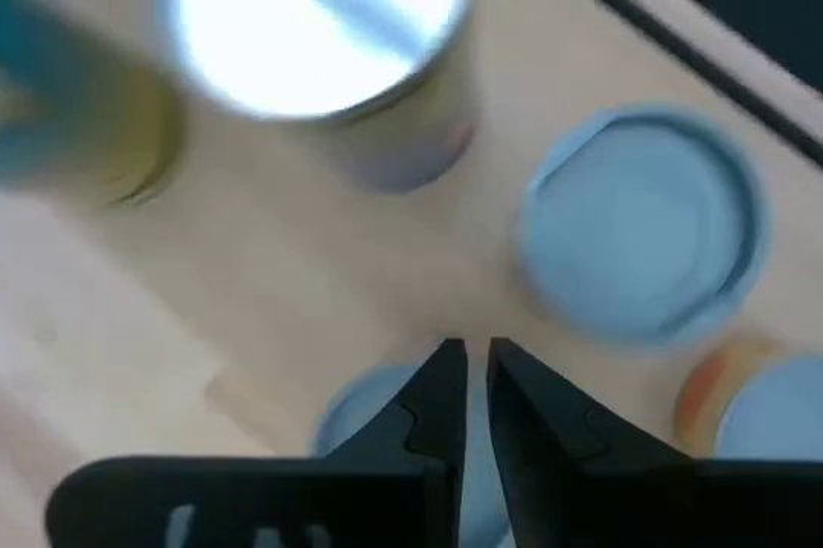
<question>Align with the grey-blue-topped can @ (348, 67): left or right?</question>
<answer>I'm going with left.</answer>
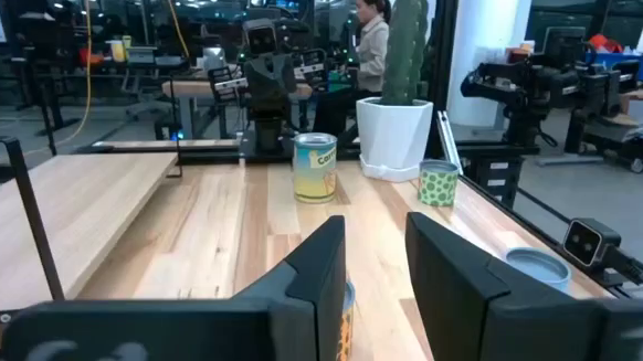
<question>Align with the yellow can @ (314, 145): left or right?</question>
<answer>I'm going with left.</answer>
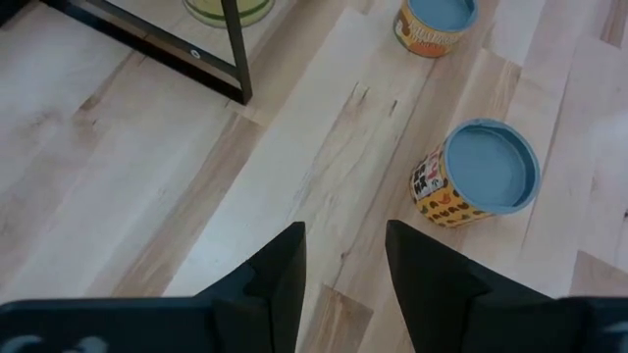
<question>Align with the yellow can @ (476, 177): left or right?</question>
<answer>I'm going with right.</answer>
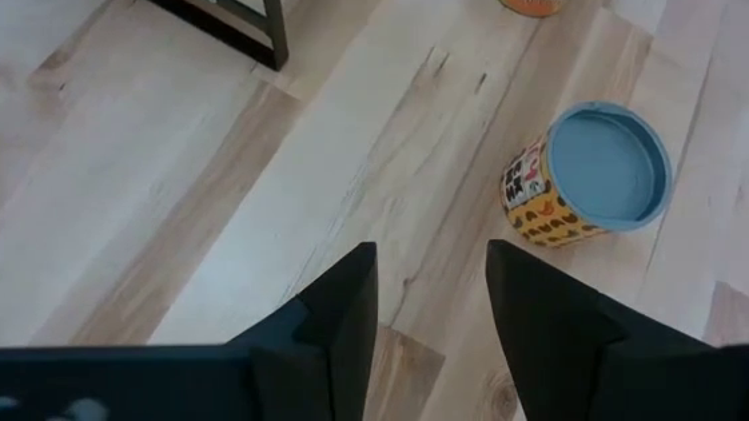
<question>Align with the yellow can @ (585, 181): left or right?</question>
<answer>I'm going with right.</answer>
